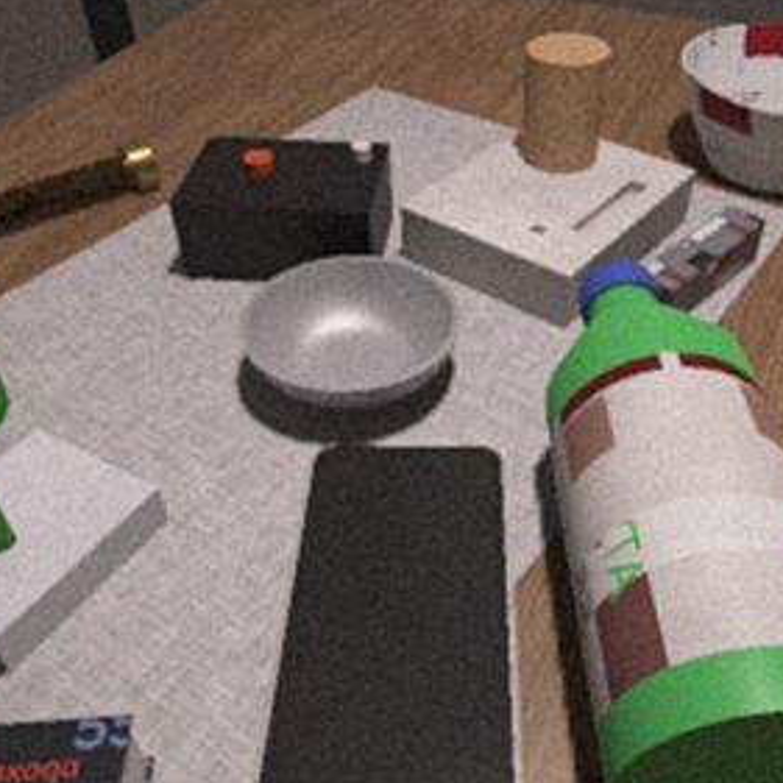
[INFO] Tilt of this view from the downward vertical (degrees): 48°
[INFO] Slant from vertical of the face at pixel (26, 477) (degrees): 90°
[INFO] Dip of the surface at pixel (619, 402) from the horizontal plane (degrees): 33°
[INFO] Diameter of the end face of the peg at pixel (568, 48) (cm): 3.7 centimetres
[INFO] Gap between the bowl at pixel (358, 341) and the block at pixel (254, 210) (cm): 1.5 centimetres
